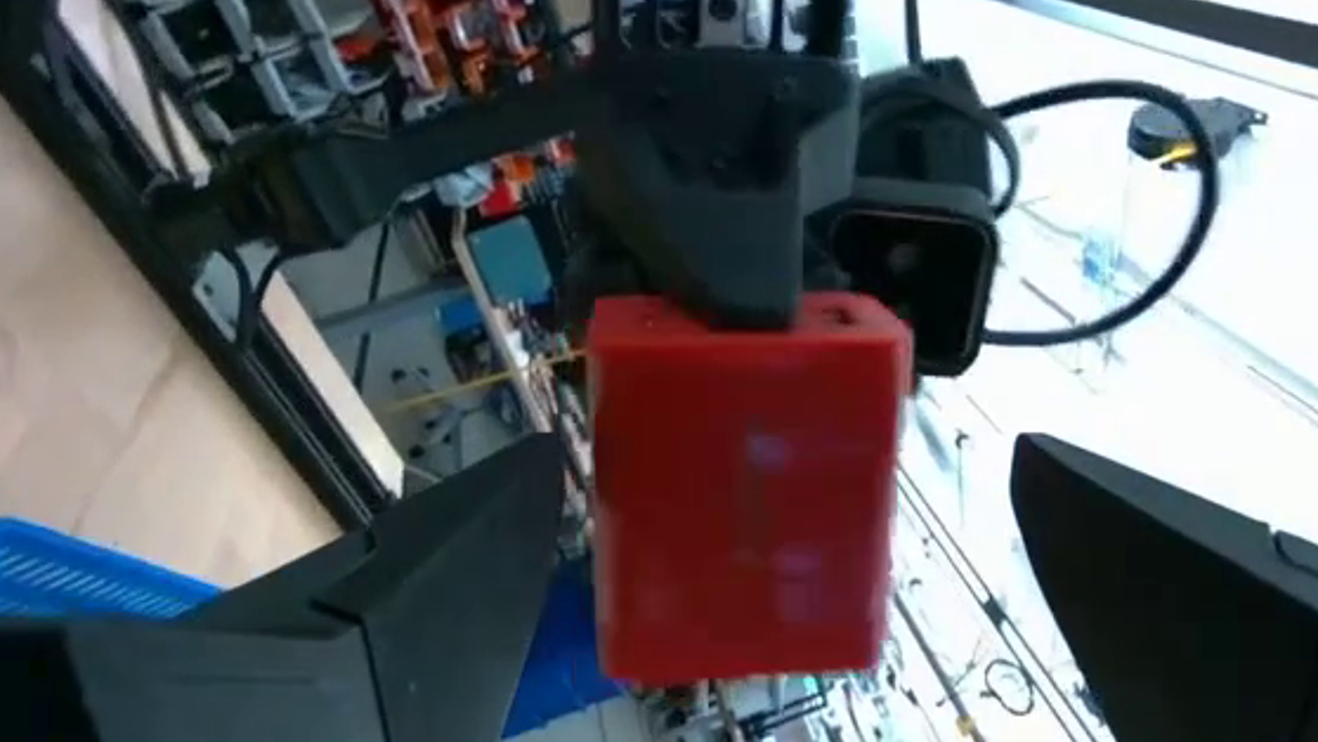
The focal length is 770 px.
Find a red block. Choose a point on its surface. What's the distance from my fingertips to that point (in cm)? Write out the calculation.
Where the fingertips would meet: pixel (787, 464), depth ≈ 10.9 cm
Red block: pixel (745, 483), depth ≈ 11.7 cm
Forward = object depth - fingertip depth = 11.7 - 10.9 = 0.8 cm
Right of the fingertips ≈ -0.6 cm
Down from the fingertips ≈ 0.4 cm
Distance = sqrt(forward^2 + right^2 + down^2) = sqrt(0.8^2 + (-0.6)^2 + 0.4^2) = 1.1 cm
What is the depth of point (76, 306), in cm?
41.7
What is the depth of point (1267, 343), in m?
3.198
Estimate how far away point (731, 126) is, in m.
0.158
